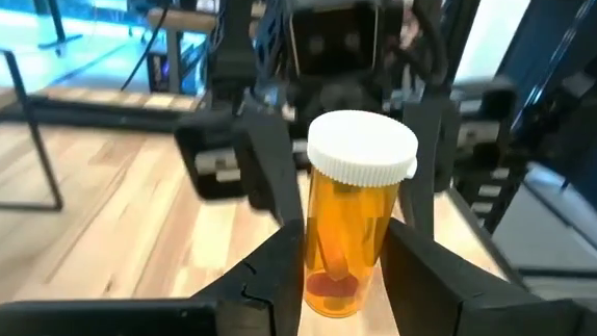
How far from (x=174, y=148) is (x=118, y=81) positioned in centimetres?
284.5

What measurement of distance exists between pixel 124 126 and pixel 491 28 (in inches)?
128.41

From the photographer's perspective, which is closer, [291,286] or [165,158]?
[291,286]

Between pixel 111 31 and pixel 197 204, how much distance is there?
3.908m

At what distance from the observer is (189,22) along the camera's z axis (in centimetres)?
175.2

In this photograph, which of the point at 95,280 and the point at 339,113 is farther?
the point at 95,280

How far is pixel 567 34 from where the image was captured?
2.324 m

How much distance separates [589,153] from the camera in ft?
7.424

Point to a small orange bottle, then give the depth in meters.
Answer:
(340,246), 0.090 meters

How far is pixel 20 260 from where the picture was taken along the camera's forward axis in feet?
1.105

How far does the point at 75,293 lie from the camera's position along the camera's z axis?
311 millimetres

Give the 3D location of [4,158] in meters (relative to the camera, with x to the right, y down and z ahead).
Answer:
(-0.411, -0.013, 0.483)

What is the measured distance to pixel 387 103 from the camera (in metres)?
0.185

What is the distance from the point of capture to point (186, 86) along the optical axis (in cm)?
210.0

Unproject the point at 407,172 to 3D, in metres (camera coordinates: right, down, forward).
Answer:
(0.025, 0.001, 0.077)

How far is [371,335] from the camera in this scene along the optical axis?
0.303 metres

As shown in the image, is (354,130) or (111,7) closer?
(354,130)

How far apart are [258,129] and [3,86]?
0.313 metres
